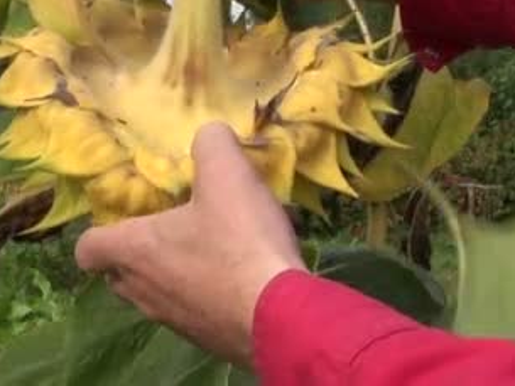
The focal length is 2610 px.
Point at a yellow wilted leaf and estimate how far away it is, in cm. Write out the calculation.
Location: (426, 135)
Edges: (368, 199), (477, 80)
Size in the image = sqrt((477 - 368)^2 + (199 - 80)^2) = 161 px
Actual size: about 10.2 cm
Distance = focal length * actual size / size in the image = 2610 * 10.2 / 161 = 165.4 cm
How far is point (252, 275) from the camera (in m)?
1.425
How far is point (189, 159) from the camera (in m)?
1.367
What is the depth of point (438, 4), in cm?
166.8
